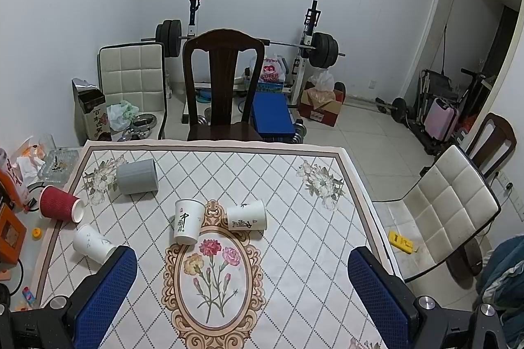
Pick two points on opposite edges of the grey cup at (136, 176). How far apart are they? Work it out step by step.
True size: about 7.9 cm
Edge pixels: (134, 162), (139, 193)
Apparent size = sqrt((139 - 134)^2 + (193 - 162)^2) = 31 px
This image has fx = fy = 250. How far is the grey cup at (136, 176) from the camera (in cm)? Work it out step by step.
Depth = focal length * true size / apparent size = 250 * 7.9 / 31 = 63.7 cm
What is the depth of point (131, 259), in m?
0.10
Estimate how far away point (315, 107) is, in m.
2.20
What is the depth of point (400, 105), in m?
2.56
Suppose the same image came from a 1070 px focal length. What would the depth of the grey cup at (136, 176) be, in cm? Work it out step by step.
Depth = focal length * true size / apparent size = 1070 * 7.9 / 31 = 272.7 cm
